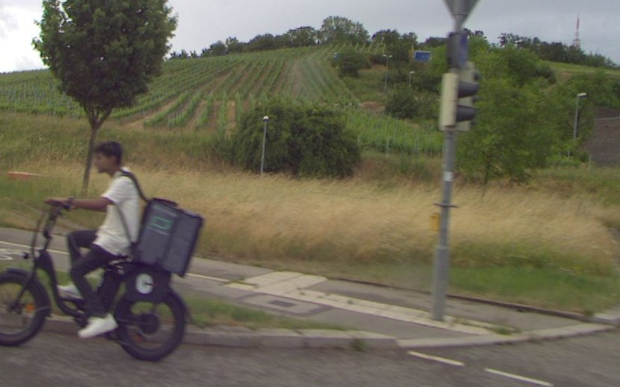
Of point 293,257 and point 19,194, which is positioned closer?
point 293,257

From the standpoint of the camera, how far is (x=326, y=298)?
9350 mm

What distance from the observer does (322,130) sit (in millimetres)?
42648

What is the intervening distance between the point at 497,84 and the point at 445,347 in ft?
75.4

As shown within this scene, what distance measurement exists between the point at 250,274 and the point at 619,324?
15.5 feet

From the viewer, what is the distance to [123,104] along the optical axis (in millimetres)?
18013

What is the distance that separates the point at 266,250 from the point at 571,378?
610 cm

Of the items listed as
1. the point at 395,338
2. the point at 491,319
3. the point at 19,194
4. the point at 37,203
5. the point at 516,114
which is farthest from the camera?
the point at 516,114

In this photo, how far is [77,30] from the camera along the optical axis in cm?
1658

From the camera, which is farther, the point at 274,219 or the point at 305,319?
the point at 274,219

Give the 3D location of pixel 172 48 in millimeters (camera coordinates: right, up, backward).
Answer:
(-3236, 3285, -16955)

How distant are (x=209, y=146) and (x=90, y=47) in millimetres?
27970

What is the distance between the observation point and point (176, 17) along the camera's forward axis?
1818 centimetres

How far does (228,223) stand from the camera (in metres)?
12.9

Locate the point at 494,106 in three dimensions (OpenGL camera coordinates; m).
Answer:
(6.70, 3.13, -29.12)

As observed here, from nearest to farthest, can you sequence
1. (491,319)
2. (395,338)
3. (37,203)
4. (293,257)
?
1. (395,338)
2. (491,319)
3. (293,257)
4. (37,203)

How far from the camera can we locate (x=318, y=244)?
12840 mm

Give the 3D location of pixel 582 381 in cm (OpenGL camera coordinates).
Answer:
(237, -161, -715)

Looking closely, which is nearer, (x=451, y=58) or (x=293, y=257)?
(x=451, y=58)

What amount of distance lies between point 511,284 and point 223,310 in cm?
536

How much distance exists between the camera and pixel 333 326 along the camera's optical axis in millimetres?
7251

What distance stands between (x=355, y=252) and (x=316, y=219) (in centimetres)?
200

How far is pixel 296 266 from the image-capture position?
1176cm
